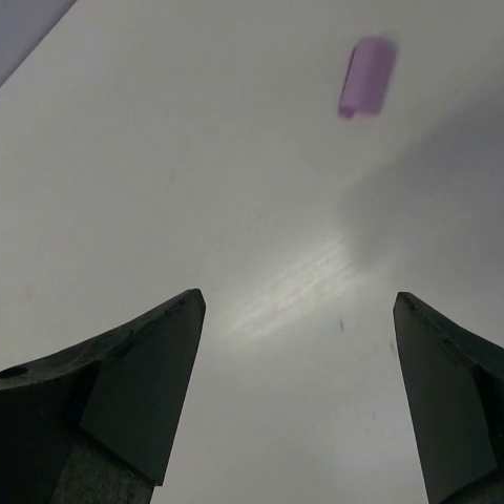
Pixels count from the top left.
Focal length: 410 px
- need width of the small purple cap
[inches]
- 1.0 inches
- How long would the small purple cap be if I held it up to a ruler, in inches?
- 1.8 inches
- What's the distance from my viewpoint to the small purple cap, in inches?
- 9.9 inches
